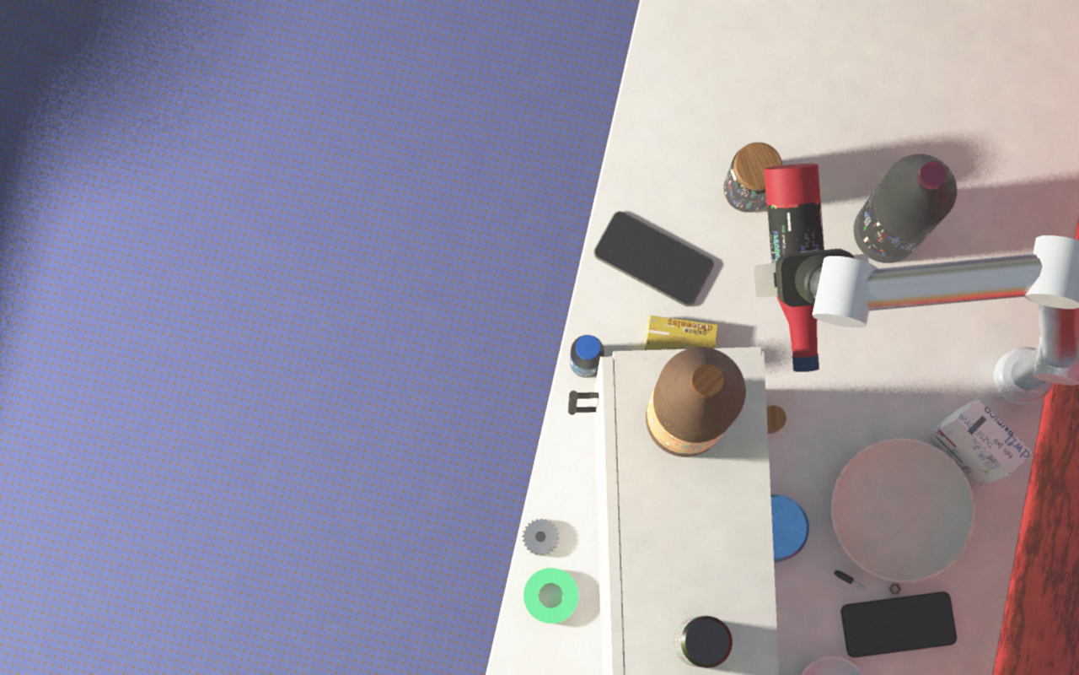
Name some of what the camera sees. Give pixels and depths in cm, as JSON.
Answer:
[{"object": "phone", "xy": [899, 624], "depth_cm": 244.9}, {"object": "bottle", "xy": [795, 236], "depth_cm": 213.6}]

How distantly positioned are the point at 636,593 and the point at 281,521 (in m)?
1.383

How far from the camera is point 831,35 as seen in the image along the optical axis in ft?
8.461

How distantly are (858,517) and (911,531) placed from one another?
7.0 centimetres

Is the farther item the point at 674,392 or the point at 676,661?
the point at 676,661

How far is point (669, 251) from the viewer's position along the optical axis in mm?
2526

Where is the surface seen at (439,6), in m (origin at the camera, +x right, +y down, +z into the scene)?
(-0.182, -0.604, 3.518)

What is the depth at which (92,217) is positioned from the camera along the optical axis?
3460mm

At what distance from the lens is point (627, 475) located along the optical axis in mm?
2128

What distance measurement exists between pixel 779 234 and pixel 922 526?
21.06 inches

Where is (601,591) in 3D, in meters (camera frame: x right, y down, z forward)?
(0.077, 0.314, 2.392)

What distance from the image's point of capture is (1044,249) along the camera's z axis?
6.258 ft

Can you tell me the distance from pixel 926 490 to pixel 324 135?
1450 millimetres

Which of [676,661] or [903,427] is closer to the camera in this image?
[676,661]

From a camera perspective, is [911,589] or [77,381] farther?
[77,381]

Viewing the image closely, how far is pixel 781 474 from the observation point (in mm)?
2488

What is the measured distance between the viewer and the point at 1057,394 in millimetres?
2975

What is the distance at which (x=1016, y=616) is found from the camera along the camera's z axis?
2.921m
